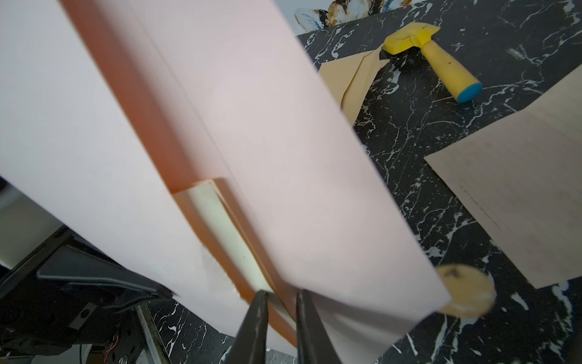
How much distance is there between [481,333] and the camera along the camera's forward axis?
162 mm

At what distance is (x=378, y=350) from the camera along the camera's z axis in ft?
0.344

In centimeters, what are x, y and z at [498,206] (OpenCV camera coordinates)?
(20.4, 1.9, 19.1)

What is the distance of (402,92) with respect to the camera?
11.99 inches

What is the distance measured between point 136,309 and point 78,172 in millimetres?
432

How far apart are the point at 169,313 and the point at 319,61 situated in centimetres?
54.4

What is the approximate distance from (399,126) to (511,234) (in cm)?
15.9

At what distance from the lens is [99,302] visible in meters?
0.147

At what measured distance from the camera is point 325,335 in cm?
6.1

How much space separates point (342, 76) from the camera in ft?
1.261

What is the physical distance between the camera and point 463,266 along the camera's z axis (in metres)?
0.185

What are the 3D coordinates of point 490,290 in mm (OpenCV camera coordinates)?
(175, 83, 170)

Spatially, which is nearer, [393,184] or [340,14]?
[393,184]

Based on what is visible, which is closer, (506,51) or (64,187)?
(64,187)

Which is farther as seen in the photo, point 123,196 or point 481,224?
point 481,224

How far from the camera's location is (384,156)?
0.272 metres

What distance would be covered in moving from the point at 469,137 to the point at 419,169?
6.0cm
